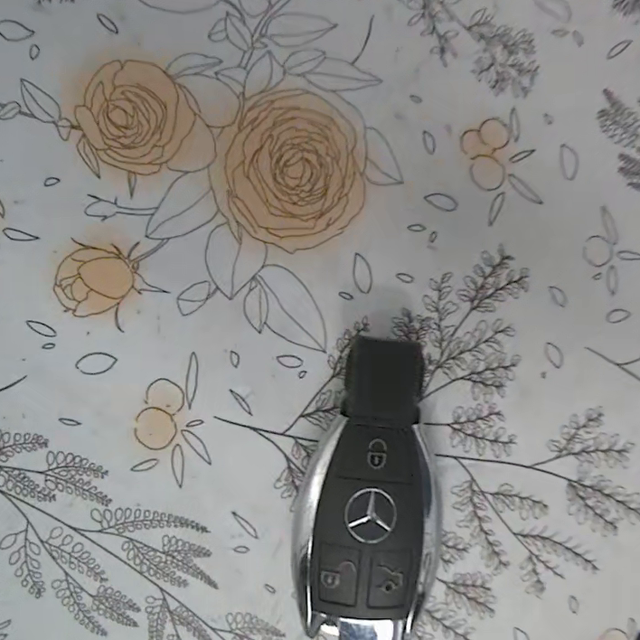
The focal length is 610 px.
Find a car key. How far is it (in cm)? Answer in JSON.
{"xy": [367, 519], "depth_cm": 15.1}
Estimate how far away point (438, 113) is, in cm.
16.3
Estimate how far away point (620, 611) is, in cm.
17.5
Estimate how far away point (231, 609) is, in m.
0.16
